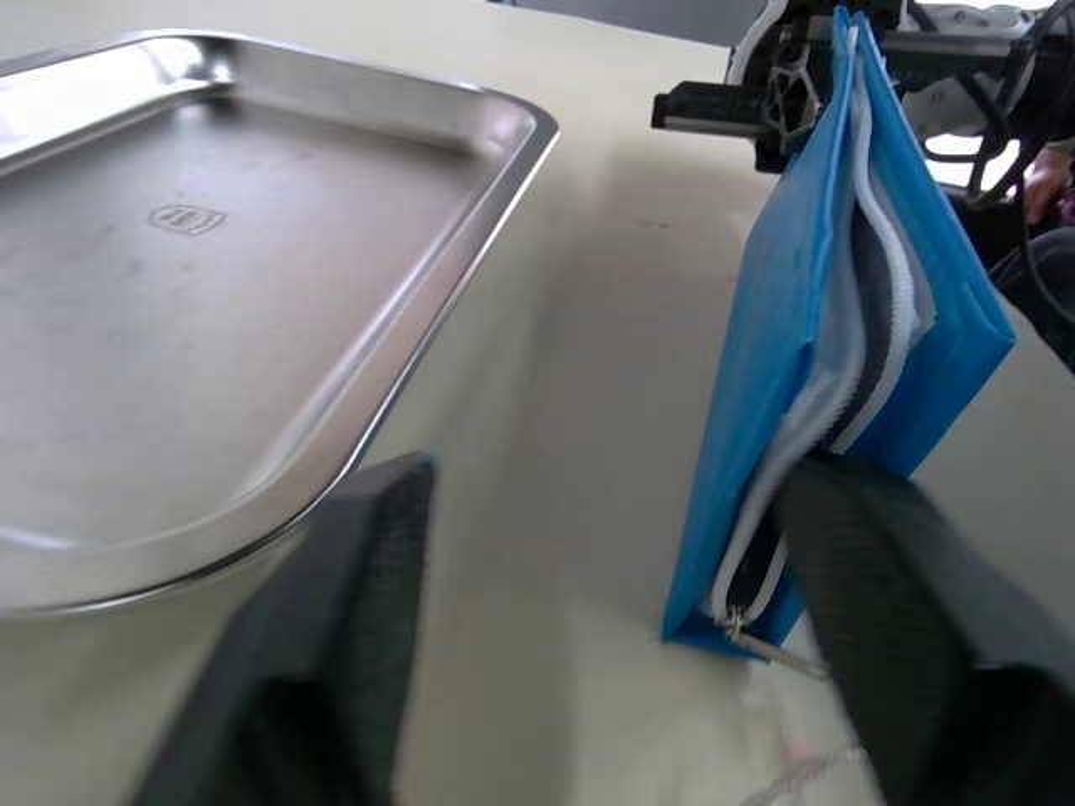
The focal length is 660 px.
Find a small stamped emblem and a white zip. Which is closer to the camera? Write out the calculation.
Small stamped emblem: pixel (187, 220), depth ~ 24.7 cm
White zip: pixel (763, 486), depth ~ 9.4 cm
Compare the depths: 9.4 < 24.7
Closer to the camera: white zip
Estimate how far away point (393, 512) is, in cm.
7.9
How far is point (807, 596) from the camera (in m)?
0.085
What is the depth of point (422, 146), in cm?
33.4
